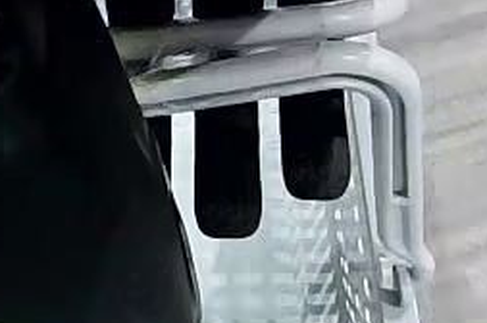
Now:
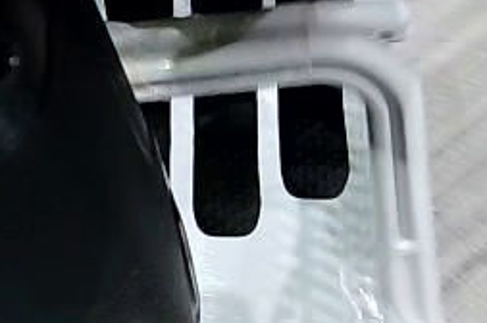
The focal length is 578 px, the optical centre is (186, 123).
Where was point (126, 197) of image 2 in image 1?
on the gripper
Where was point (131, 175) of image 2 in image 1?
on the gripper
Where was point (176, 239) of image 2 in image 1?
on the gripper
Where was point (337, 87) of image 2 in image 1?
on the gripper
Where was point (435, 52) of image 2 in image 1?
out of view
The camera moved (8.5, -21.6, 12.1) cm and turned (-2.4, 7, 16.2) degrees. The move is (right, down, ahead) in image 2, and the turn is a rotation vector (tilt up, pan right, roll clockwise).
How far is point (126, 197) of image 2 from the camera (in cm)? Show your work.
Same point in image 1: it moves with the camera, so can't triangulate
Depth: about 7.0 cm
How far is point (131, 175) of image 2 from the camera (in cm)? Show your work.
Same point in image 1: it moves with the camera, so can't triangulate
Depth: about 7.1 cm
